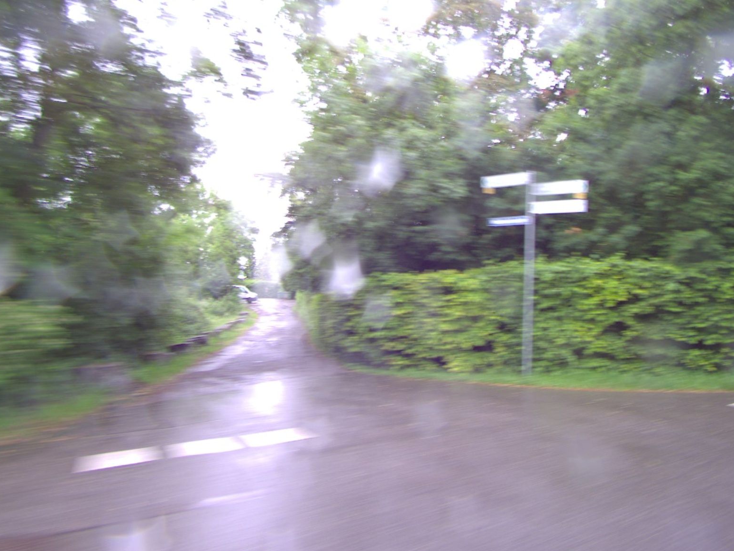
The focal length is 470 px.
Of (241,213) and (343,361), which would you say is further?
(241,213)

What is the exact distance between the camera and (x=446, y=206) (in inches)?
441

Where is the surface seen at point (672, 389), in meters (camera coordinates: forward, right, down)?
(7.51, 4.74, 1.71)

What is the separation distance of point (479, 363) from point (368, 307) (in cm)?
278

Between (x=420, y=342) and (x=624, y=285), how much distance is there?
3.90 meters

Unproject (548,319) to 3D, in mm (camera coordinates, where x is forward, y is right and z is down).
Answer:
(8920, 3382, 795)

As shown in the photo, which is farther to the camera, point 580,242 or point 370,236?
point 370,236

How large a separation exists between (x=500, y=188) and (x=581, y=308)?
350 cm

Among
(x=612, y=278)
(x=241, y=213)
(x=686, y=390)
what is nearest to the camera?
(x=686, y=390)

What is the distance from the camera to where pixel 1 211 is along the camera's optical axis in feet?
19.8

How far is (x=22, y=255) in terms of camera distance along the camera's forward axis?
6.30 m

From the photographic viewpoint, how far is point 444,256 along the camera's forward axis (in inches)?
408

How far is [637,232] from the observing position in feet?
32.2

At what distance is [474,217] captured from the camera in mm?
11390

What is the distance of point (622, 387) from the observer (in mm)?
7390

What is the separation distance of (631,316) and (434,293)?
3.69 m

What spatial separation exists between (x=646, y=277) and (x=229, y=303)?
40.1 m

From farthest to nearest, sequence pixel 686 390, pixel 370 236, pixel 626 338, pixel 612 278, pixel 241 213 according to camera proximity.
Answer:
1. pixel 241 213
2. pixel 370 236
3. pixel 626 338
4. pixel 612 278
5. pixel 686 390

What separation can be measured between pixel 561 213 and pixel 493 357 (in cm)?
336

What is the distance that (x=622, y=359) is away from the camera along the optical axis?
8.65 m

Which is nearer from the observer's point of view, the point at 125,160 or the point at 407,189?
the point at 125,160

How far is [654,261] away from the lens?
28.4 feet

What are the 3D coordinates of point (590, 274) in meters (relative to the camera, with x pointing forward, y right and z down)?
(8.65, 4.01, -0.02)
